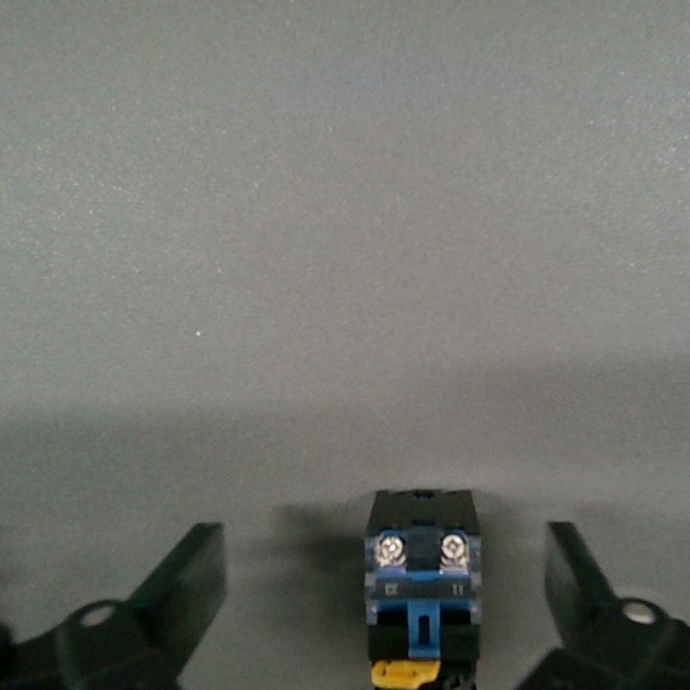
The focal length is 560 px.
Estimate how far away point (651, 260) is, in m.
0.17
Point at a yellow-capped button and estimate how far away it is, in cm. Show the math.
Location: (421, 598)
Opposite edges: (364, 589), (482, 589)
Span in the image = 482 - 364 = 118 px
Physical span ≈ 3.1 cm
Depth = focal length · physical span / span in the image = 560 · 3.1 / 118 = 14.7 cm
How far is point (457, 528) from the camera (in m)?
0.15
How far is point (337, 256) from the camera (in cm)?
16.8
